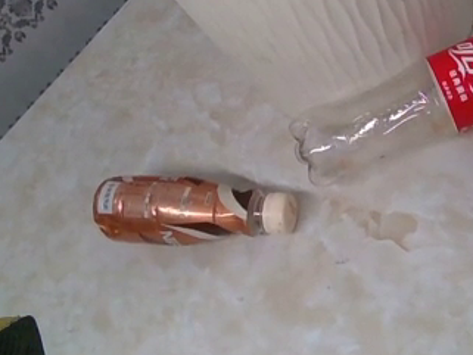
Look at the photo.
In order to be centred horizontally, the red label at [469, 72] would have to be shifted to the left.
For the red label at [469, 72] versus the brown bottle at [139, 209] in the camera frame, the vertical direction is up.
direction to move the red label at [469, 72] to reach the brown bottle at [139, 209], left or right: left
